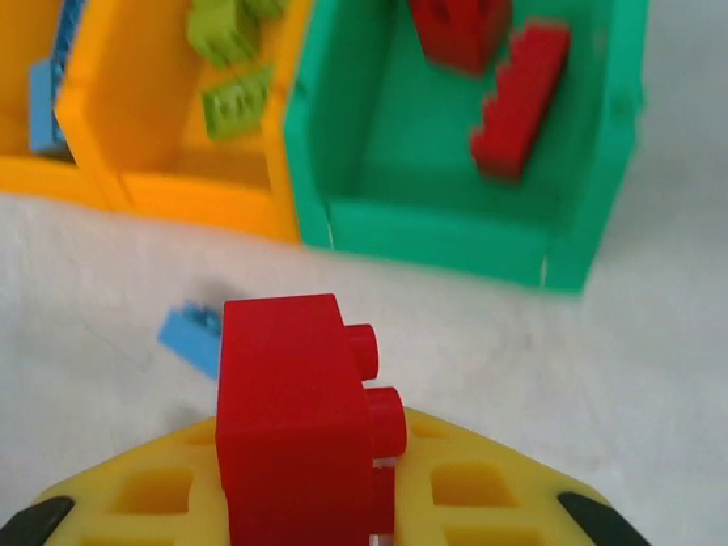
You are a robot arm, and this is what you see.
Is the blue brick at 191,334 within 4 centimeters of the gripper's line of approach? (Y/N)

N

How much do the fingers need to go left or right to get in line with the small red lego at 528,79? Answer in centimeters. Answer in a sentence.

The lateral move that lines the hand up with the small red lego at 528,79 is 9.4 centimeters to the right.

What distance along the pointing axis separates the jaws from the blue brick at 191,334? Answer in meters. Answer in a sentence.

Counting only the direction the gripper points, the blue brick at 191,334 is ahead of the jaw tips by 0.145 meters.

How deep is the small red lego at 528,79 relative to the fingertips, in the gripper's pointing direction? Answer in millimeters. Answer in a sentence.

To be level with the small red lego at 528,79, the gripper must still advance 161 millimeters.

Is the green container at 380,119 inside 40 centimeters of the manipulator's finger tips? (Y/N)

Y

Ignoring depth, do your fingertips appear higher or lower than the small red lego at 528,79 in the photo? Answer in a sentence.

The fingertips are lower in the photo.

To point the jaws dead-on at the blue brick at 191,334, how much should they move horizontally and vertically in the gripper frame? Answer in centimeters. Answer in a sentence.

In the gripper frame, pointing the fingers straight at the blue brick at 191,334 calls for a shift of 5.8 centimeters to the left and 8.3 centimeters down.

